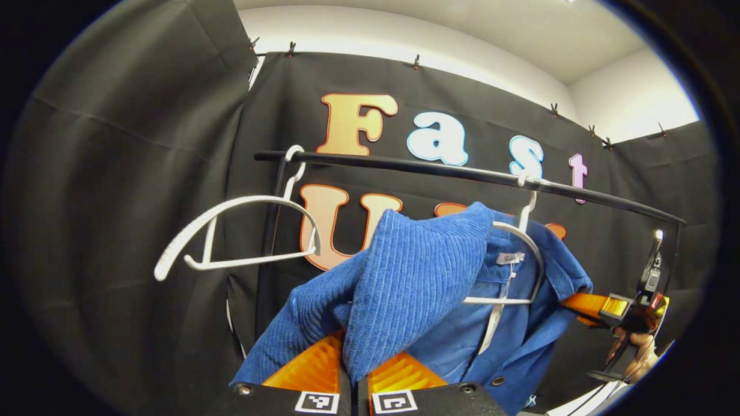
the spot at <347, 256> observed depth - 0.70 m
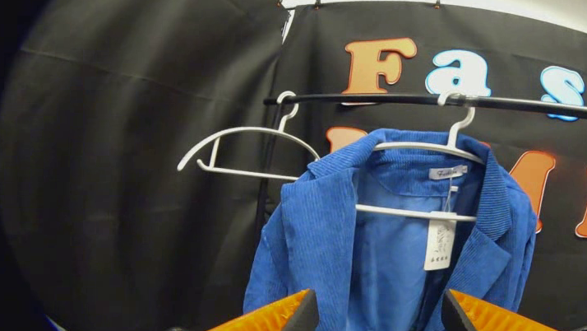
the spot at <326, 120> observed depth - 0.91 m
